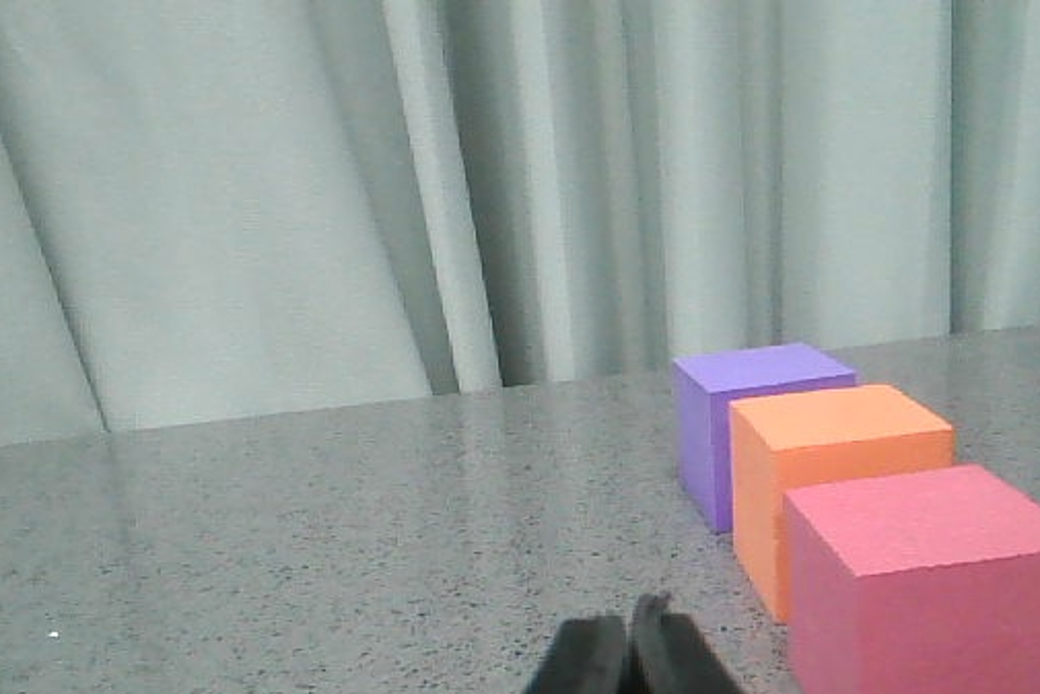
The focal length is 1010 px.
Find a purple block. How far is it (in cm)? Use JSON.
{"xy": [711, 379], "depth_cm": 40.3}
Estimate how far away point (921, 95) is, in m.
0.628
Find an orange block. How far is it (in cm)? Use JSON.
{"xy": [839, 433], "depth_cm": 32.1}
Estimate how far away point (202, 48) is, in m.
0.555
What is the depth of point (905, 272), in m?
0.665
